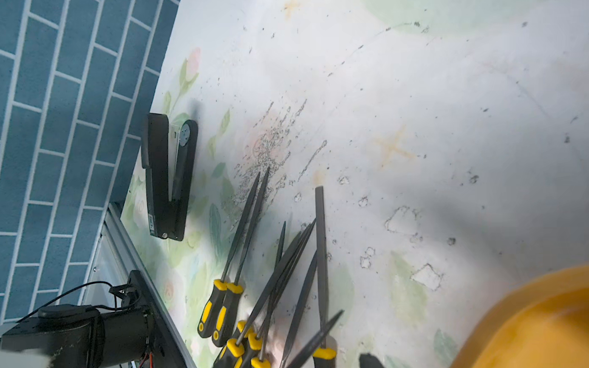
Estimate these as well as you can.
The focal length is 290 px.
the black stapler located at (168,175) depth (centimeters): 36.3
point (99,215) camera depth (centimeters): 58.6
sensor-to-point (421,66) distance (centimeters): 20.0
